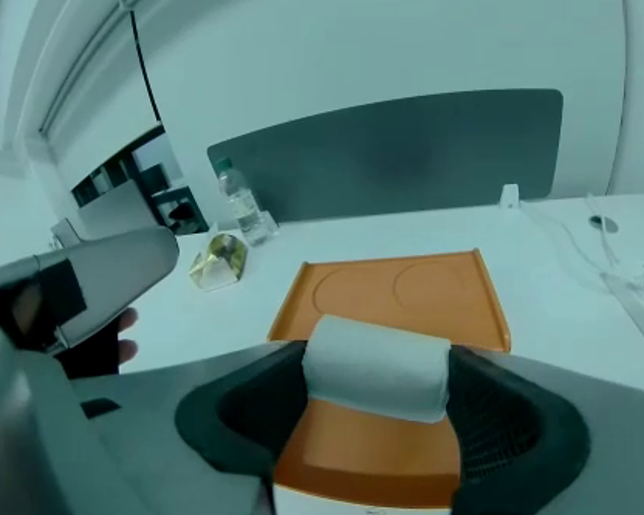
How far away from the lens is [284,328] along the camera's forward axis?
0.920ft

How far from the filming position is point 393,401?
0.08 m

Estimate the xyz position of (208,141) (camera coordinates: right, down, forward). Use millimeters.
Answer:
(-486, -460, 886)

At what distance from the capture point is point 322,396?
97 millimetres

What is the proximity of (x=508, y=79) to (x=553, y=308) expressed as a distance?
0.64m

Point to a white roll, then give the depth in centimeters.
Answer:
(376,370), 8.7 centimeters

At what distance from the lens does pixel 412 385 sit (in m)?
0.08

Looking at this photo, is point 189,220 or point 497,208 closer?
point 497,208

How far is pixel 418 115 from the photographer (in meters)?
0.37

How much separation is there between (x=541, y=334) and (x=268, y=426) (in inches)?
12.77

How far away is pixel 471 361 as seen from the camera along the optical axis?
0.07 m

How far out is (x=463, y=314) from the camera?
21.3 centimetres

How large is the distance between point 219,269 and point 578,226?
0.77 metres

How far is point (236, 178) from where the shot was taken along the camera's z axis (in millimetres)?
535

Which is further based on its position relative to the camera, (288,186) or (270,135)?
(288,186)

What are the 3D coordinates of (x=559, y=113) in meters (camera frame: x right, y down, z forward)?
(0.447, -0.276, 0.255)

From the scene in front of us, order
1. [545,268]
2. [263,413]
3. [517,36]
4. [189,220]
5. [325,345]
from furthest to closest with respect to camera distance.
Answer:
1. [189,220]
2. [517,36]
3. [545,268]
4. [325,345]
5. [263,413]

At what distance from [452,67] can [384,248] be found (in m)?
0.55
